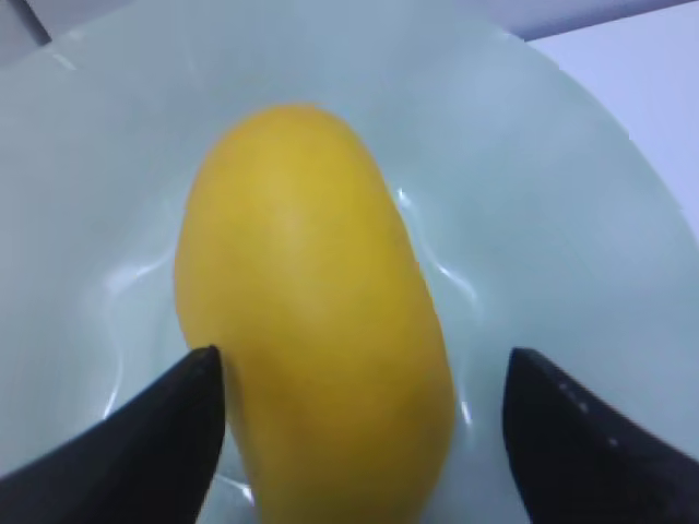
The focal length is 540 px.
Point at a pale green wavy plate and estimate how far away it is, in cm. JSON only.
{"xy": [545, 197], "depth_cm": 15.4}
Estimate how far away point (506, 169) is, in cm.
16.2
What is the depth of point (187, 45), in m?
0.166
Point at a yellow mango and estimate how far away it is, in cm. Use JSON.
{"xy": [312, 306], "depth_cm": 11.2}
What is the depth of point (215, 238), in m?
0.125
